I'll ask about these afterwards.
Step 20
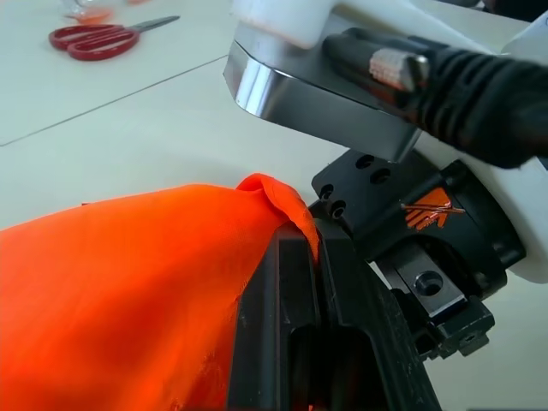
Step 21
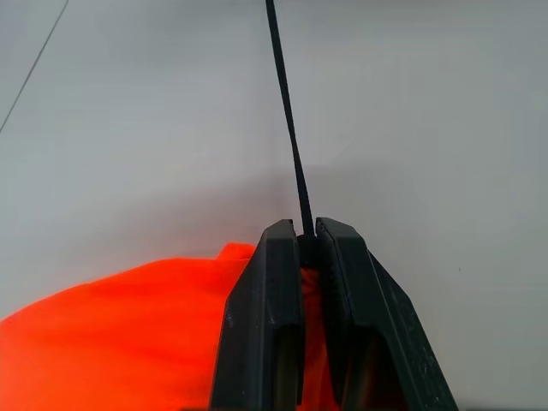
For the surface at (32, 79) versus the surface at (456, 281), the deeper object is the surface at (32, 79).
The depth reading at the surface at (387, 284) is 68 millimeters.
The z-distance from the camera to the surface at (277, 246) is 76 millimeters.
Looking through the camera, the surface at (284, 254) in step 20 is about 73 millimeters away.
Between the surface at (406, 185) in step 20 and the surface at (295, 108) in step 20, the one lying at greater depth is the surface at (406, 185) in step 20.
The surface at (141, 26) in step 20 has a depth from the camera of 450 millimeters.
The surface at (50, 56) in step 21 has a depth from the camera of 276 millimeters.
